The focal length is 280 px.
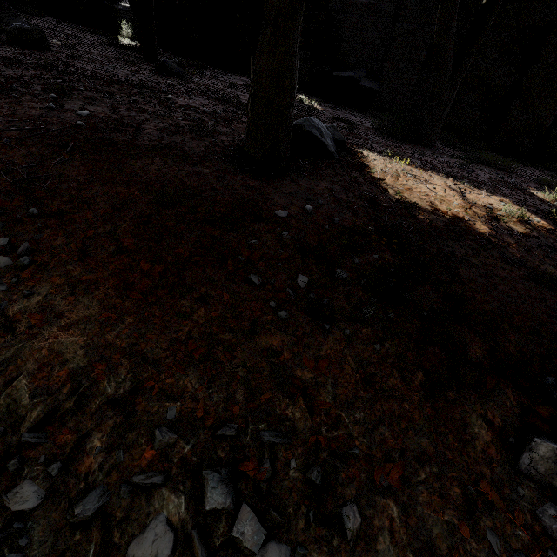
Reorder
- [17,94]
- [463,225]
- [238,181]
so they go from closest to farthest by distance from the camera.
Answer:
[238,181], [463,225], [17,94]

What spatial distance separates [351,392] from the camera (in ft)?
5.71

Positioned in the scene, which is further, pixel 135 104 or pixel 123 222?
pixel 135 104

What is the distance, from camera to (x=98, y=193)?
2533mm

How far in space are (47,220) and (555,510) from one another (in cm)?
384

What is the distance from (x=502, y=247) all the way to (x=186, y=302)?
354 cm

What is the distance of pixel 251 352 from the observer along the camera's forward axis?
5.92 feet

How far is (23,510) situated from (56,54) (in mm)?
8897

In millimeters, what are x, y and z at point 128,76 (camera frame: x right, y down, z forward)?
(-3401, -4584, 6309)

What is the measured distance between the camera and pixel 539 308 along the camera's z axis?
2484 millimetres

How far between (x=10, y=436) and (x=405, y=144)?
8.78m

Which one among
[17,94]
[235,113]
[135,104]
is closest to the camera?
[17,94]

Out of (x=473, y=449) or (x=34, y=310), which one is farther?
(x=34, y=310)

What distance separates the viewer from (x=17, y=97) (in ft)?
11.9

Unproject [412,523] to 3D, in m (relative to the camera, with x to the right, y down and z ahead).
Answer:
(0.68, 1.23, 1.40)

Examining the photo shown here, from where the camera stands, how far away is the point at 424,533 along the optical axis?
4.54 ft

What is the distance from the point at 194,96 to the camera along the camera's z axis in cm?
610

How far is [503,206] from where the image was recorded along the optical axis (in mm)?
4586

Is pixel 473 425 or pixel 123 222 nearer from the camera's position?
pixel 473 425

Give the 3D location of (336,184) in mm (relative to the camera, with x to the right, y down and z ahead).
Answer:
(758, -1226, 3648)

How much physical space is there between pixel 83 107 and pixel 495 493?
5.63 meters

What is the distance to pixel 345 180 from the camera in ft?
12.7

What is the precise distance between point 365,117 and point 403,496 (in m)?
10.9
